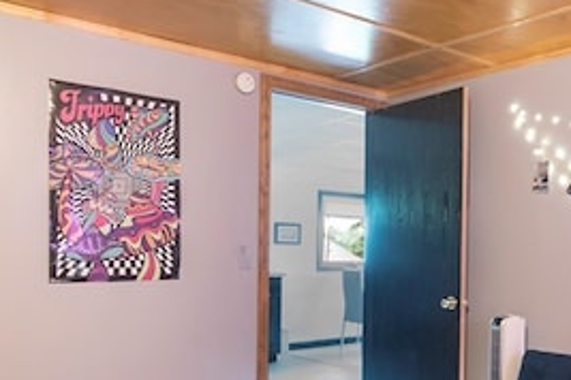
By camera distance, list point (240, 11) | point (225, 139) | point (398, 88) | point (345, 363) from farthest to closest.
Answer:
point (345, 363)
point (398, 88)
point (225, 139)
point (240, 11)

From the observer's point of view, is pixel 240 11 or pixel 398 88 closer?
pixel 240 11

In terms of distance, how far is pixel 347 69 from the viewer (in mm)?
3792

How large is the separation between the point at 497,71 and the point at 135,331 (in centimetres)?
236

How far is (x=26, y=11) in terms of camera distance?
3.07m

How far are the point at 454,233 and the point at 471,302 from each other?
432mm

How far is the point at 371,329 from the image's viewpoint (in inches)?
162

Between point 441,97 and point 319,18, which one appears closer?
point 319,18

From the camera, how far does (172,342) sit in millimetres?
3325

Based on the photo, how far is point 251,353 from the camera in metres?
3.57

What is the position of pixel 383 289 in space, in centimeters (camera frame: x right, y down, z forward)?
(64, 64, 402)

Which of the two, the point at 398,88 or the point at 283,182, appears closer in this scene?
the point at 398,88

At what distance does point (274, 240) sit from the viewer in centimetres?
736

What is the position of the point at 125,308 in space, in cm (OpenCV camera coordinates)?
(-76, 59, 321)

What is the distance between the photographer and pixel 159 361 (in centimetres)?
328

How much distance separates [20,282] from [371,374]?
2.19m

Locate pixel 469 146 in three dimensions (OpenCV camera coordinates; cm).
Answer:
(107, -25, 362)

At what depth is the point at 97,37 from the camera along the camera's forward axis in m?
3.23

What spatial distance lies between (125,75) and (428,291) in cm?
197

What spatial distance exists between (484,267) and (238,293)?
1.38 m

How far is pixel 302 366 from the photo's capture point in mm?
6524

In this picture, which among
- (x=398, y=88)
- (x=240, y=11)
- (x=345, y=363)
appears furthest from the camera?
(x=345, y=363)

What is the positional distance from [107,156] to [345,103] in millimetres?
1572
